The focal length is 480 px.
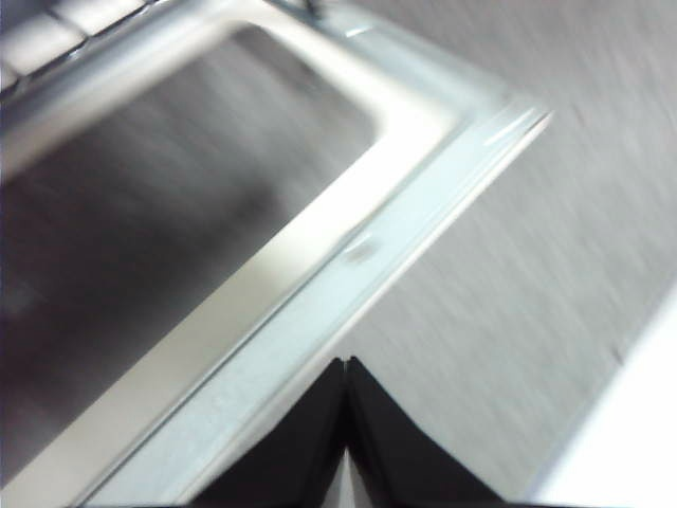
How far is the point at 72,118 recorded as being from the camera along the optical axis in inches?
9.14

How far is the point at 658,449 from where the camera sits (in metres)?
0.290

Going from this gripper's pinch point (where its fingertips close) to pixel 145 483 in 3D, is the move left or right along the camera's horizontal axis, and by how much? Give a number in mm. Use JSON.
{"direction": "left", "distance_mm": 89}

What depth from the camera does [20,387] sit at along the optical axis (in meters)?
0.206

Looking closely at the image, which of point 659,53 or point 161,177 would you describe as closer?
point 161,177

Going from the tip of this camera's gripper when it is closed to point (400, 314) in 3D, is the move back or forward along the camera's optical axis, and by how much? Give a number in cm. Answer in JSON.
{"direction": "forward", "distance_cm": 13.7}

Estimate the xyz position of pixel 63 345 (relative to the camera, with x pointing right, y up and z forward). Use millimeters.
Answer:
(-125, -40, 213)

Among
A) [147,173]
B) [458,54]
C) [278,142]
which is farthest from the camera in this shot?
[458,54]

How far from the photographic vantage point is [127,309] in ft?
0.731

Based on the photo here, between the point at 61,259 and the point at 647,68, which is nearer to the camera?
the point at 61,259

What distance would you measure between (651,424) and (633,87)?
0.227 metres

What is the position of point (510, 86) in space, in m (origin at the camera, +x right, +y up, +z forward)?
(0.105, 0.108, 0.310)

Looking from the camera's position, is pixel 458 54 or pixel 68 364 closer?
pixel 68 364

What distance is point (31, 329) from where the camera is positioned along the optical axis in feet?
0.692

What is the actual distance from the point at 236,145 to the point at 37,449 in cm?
16.5

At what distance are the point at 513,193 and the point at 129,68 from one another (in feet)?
0.727

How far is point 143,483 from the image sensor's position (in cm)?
21.1

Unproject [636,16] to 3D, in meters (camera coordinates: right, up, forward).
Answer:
(0.214, 0.177, 0.355)

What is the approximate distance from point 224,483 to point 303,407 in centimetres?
2.4

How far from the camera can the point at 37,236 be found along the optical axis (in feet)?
0.716

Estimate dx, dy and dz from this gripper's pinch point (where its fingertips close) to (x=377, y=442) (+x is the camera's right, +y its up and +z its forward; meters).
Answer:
(0.004, -0.001, -0.044)

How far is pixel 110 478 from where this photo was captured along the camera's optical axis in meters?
0.208

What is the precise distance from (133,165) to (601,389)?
0.288m

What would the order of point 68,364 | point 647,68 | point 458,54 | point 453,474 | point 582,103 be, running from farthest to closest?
point 647,68 > point 582,103 > point 458,54 > point 68,364 > point 453,474

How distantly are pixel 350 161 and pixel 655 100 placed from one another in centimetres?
23.7

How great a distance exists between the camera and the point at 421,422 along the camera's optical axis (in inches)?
9.95

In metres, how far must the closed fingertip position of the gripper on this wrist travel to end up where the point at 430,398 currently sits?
0.148
